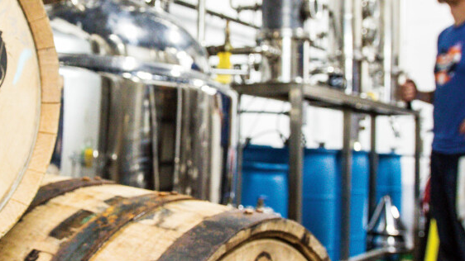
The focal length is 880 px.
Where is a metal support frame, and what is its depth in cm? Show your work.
Position in the image: (296, 154)
Endpoints: (298, 82), (393, 253)
Size in pixels = √((393 - 298)² + (253 - 82)²) = 196 px
Real size ≈ 99.8 cm
Distance = focal length × real size / size in pixels = 880 × 99.8 / 196 = 448.1 cm
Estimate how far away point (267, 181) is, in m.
4.851
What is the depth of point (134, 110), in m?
3.046
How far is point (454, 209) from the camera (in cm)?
400.4
